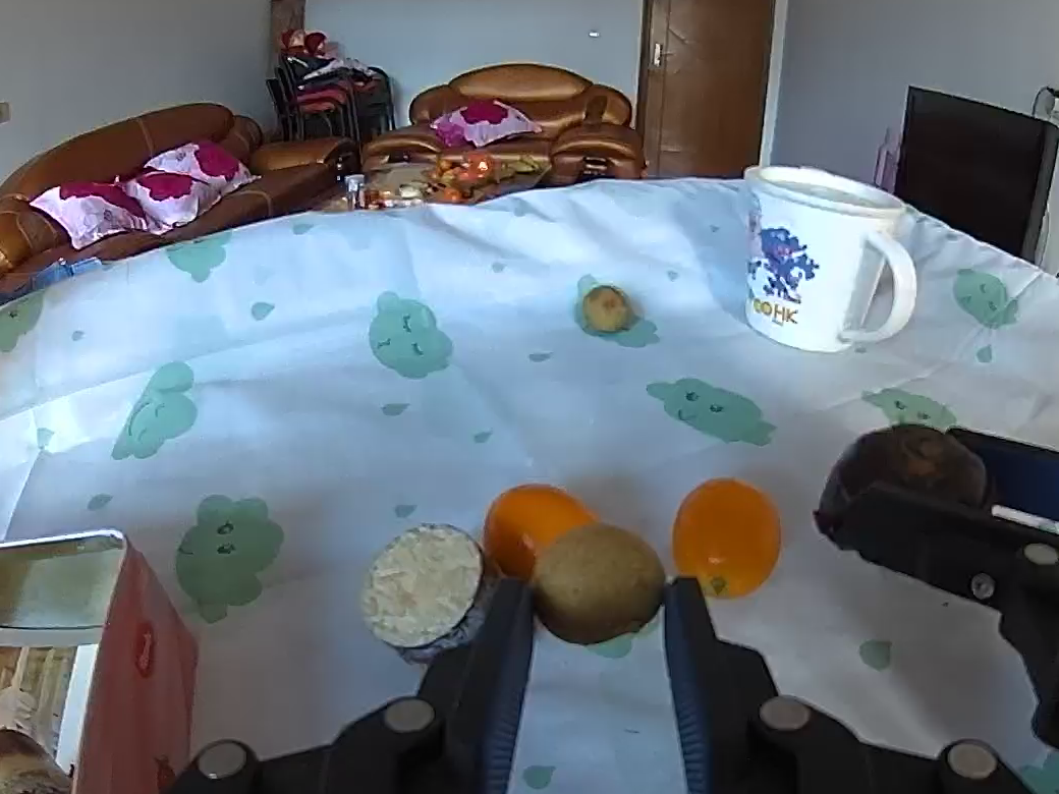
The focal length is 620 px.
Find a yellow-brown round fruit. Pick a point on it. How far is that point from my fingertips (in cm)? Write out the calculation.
Where the fingertips would meet: pixel (596, 602), depth ≈ 13.1 cm
Yellow-brown round fruit: pixel (601, 581), depth ≈ 11.8 cm
Forward = object depth − fingertip depth = 11.8 − 13.1 = -1.3 cm
Right of the fingertips ≈ 0.1 cm
Down from the fingertips ≈ -0.7 cm
Straight-line distance = √(forward² + right² + down²) = √((-1.3)² + 0.1² + (-0.7)²) = 1.5 cm
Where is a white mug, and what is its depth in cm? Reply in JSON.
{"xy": [821, 232], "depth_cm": 31.1}
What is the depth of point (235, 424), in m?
0.26
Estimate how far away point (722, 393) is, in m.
0.30
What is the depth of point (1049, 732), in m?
0.07
